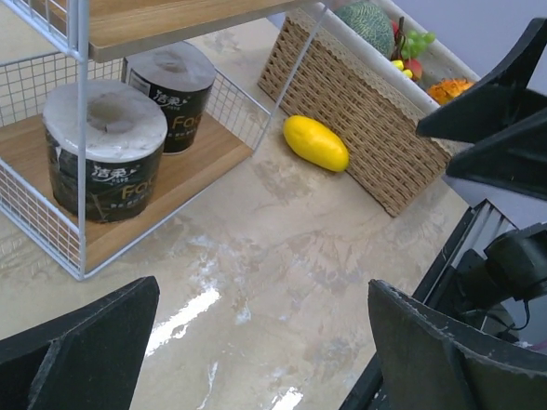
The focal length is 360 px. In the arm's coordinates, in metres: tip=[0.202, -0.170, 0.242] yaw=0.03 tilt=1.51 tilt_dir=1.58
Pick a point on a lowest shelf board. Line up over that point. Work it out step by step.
Lowest shelf board: at (187, 172)
Where the gripper would land: (167, 404)
Offset right in the picture ≈ -0.026 m (measured parallel to the ground, though from here the point appears right of the landing spot)
Offset up in the picture ≈ 0.265 m
Picture right, in the arm's axes = (cos(yaw), sin(yaw)) = (cos(0.03), sin(0.03)) = (1.000, 0.030)
Picture up, in the arm's axes = (-sin(yaw), cos(yaw)) = (-0.030, 1.000)
Move = offset right × picture right + offset up × picture up = -0.026 × (1.000, 0.030) + 0.265 × (-0.030, 1.000) = (-0.034, 0.264) m
Target = tip + move = (0.202, -0.170) + (-0.034, 0.264) = (0.168, 0.094) m
Length of the move = √((-0.034)² + 0.264²) = 0.266 m
Lined up already (within 0.02 m)? 0.266 ≥ 0.02, so no
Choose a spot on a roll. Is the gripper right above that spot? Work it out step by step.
Roll: at (127, 127)
Where the gripper would land: (167, 404)
Offset right in the picture ≈ -0.090 m
Offset up in the picture ≈ 0.194 m
Picture right, in the arm's axes = (cos(yaw), sin(yaw)) = (cos(0.03), sin(0.03)) = (1.000, 0.030)
Picture up, in the arm's axes = (-sin(yaw), cos(yaw)) = (-0.030, 1.000)
Move = offset right × picture right + offset up × picture up = -0.090 × (1.000, 0.030) + 0.194 × (-0.030, 1.000) = (-0.096, 0.191) m
Target = tip + move = (0.202, -0.170) + (-0.096, 0.191) = (0.106, 0.021) m
Length of the move = √((-0.096)² + 0.191²) = 0.214 m
Lined up (within 0.02 m)? 0.214 ≥ 0.02, so no
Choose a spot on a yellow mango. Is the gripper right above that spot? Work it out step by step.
Yellow mango: at (309, 138)
Where the gripper would land: (167, 404)
Offset right in the picture ≈ 0.138 m
Offset up in the picture ≈ 0.378 m
Picture right, in the arm's axes = (cos(yaw), sin(yaw)) = (cos(0.03), sin(0.03)) = (1.000, 0.030)
Picture up, in the arm's axes = (-sin(yaw), cos(yaw)) = (-0.030, 1.000)
Move = offset right × picture right + offset up × picture up = 0.138 × (1.000, 0.030) + 0.378 × (-0.030, 1.000) = (0.127, 0.382) m
Target = tip + move = (0.202, -0.170) + (0.127, 0.382) = (0.329, 0.212) m
Length of the move = √(0.127² + 0.382²) = 0.403 m
Lined up (within 0.02 m)? 0.403 ≥ 0.02, so no
